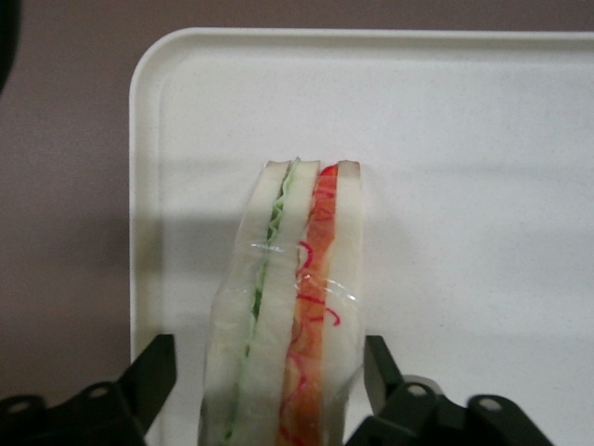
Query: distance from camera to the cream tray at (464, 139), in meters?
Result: I'd estimate 0.182 meters.
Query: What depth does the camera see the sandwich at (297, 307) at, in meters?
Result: Looks like 0.130 meters.
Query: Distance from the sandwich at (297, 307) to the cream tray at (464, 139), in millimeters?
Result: Straight line: 123 millimeters.
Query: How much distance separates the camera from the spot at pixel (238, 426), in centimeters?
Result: About 12.0 centimeters from the camera.
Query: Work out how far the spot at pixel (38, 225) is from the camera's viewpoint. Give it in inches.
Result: Roughly 7.9 inches.
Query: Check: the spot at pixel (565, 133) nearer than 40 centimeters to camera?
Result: yes
